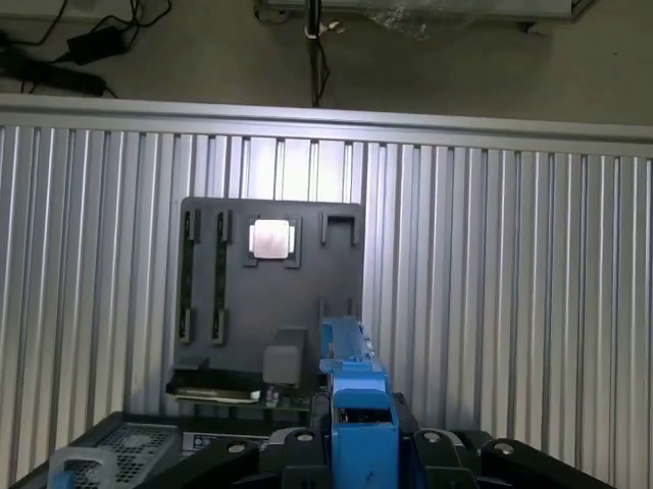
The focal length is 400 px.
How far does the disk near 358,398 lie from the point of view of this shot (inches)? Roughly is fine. around 4 in
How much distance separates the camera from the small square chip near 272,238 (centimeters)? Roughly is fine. around 43 cm
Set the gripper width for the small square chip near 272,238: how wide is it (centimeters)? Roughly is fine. around 5 cm
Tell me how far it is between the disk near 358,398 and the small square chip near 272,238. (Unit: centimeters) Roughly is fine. around 33 cm
